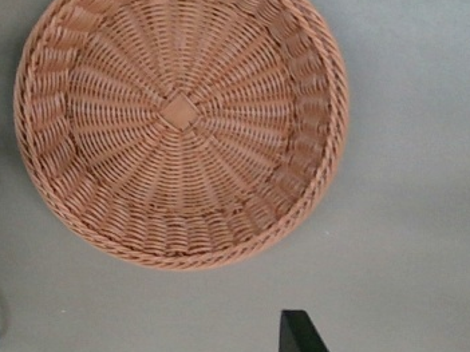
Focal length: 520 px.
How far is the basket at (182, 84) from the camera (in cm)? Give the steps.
Actual size ≈ 28.9 cm
Edges: (14, 119), (346, 95)
Apparent size = √((346 − 14)² + (119 − 95)²) = 333 px
Distance = focal length × actual size / apparent size = 520 × 28.9 / 333 = 45.1 cm
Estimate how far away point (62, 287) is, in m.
0.569
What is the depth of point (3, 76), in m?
0.505
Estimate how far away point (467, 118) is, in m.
0.499
